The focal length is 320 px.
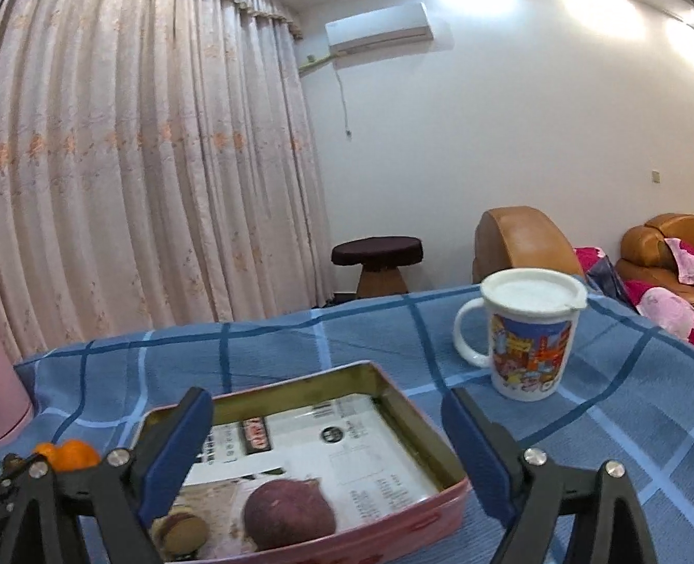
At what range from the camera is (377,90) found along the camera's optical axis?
2173 mm

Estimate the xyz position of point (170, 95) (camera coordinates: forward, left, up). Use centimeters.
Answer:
(113.9, 80.7, 90.9)

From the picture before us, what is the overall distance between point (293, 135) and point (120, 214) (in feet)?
4.93

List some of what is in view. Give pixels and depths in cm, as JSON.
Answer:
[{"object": "purple fruit", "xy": [291, 517], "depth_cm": 11.8}, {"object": "lidded white mug", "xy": [526, 335], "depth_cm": 21.6}, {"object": "stool", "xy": [379, 257], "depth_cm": 198.0}, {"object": "tin", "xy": [335, 563], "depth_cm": 10.9}]

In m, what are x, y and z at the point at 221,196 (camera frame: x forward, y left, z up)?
(1.546, 0.654, 0.464)

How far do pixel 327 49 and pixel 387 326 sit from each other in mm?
2715

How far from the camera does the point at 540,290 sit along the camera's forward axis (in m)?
0.24

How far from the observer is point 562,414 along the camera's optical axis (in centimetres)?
20.6

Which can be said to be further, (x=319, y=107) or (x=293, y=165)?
(x=319, y=107)

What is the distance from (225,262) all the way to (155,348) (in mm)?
1320

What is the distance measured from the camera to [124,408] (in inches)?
10.57

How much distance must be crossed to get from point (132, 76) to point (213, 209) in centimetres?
81.4

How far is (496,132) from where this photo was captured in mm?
1962

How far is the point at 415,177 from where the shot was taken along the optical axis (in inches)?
91.12

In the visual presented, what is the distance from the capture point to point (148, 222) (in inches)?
44.56

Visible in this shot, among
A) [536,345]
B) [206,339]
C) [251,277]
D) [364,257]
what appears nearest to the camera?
[536,345]

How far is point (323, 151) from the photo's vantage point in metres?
2.48

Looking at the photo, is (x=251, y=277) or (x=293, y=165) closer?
(x=251, y=277)
